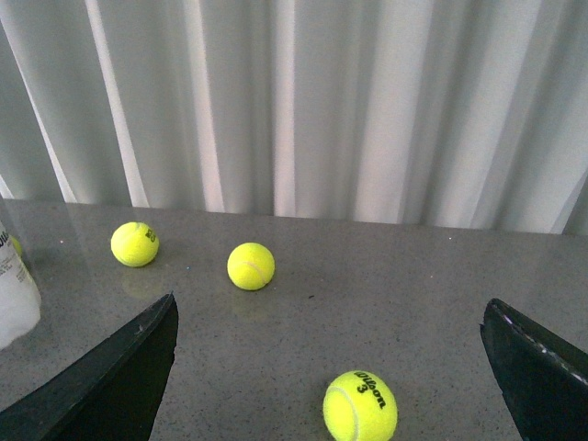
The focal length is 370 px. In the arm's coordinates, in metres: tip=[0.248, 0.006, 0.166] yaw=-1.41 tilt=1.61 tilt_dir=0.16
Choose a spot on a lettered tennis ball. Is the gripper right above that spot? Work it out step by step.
Lettered tennis ball: at (360, 411)
Going straight down, the gripper lands: below the picture
Offset right in the picture ≈ 0.044 m
Offset up in the picture ≈ 0.119 m
Picture right, in the arm's axes = (cos(yaw), sin(yaw)) = (cos(-1.41), sin(-1.41)) = (0.160, -0.987)
Picture up, in the arm's axes = (-sin(yaw), cos(yaw)) = (0.987, 0.160)
Move = offset right × picture right + offset up × picture up = 0.044 × (0.160, -0.987) + 0.119 × (0.987, 0.160) = (0.124, -0.024) m
Target = tip + move = (0.248, 0.006) + (0.124, -0.024) = (0.372, -0.018) m
Length of the move = √(0.124² + (-0.024)²) = 0.126 m
Lined up (within 0.02 m)? 0.126 ≥ 0.02, so no
